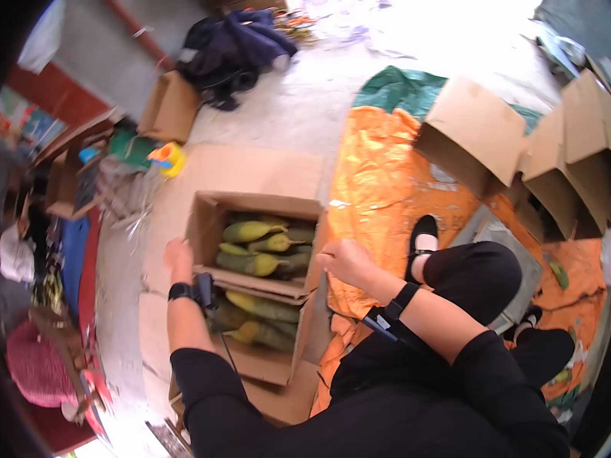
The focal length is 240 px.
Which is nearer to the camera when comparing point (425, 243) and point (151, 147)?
point (425, 243)

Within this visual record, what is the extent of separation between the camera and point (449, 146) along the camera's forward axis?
71.1 cm

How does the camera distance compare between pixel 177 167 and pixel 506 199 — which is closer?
pixel 506 199

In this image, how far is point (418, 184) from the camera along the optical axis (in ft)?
2.437

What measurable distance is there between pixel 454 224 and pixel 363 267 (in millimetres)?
567

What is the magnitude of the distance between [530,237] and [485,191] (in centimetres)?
30.7

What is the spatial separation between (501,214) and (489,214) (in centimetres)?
15.7

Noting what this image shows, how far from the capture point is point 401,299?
1.002 ft

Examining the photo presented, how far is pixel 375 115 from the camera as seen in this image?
2.575ft

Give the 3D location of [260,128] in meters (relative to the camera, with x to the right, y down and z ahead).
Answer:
(-0.194, -0.410, 0.892)

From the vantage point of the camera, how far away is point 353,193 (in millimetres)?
775

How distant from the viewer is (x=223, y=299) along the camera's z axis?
64.4cm

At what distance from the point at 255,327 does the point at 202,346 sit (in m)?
0.309

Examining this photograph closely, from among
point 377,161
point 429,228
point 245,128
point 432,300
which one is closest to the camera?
point 432,300

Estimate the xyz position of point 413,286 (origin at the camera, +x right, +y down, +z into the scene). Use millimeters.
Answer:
(163, 88, 324)

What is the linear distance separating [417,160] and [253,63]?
813mm

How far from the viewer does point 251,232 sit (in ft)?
2.032

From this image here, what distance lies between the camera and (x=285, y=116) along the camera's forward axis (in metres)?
0.879

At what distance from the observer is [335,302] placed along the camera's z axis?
731 millimetres

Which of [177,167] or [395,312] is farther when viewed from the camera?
[177,167]

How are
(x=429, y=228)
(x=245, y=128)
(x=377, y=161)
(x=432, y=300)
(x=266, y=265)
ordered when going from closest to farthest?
(x=432, y=300) < (x=266, y=265) < (x=429, y=228) < (x=377, y=161) < (x=245, y=128)

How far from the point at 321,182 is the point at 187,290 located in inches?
22.84

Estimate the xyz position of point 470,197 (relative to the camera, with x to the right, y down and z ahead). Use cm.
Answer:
(61.0, -11.9, 71.5)
